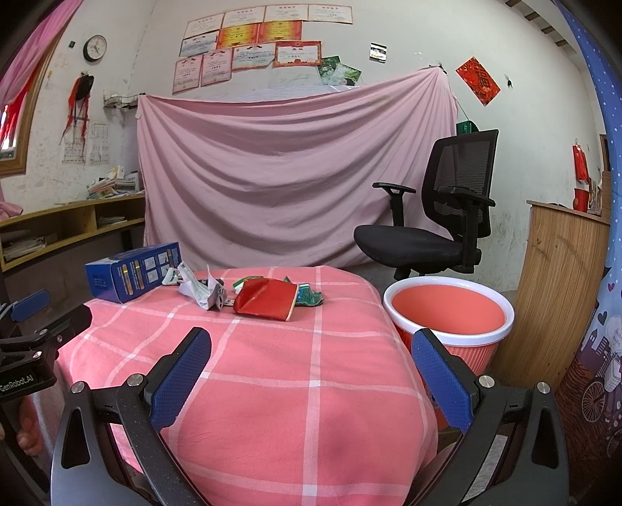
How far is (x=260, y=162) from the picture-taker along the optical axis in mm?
1170

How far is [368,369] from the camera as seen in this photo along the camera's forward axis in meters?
0.213

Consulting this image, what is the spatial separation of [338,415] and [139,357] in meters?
0.223

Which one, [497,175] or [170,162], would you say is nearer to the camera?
[170,162]

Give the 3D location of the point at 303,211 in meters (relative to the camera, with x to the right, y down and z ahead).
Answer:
(-0.026, -0.252, 1.228)

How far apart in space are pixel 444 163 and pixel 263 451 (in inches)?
48.08

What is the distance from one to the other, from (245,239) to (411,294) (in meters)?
0.946

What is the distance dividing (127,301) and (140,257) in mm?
87

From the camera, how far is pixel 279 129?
1112 millimetres

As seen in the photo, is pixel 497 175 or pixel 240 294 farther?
pixel 497 175

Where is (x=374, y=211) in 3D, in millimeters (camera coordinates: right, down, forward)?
(349, -256, 1214)

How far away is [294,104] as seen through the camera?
107.7cm

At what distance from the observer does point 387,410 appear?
157 millimetres

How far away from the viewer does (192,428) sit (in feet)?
0.434

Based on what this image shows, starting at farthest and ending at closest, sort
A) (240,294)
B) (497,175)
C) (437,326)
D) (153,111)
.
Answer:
1. (497,175)
2. (153,111)
3. (437,326)
4. (240,294)

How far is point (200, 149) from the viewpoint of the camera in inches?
43.84

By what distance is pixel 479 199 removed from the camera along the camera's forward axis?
0.573 metres

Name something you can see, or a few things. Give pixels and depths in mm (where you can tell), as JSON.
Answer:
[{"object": "green wrapper", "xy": [309, 296], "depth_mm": 376}, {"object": "wooden cabinet", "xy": [560, 280]}]
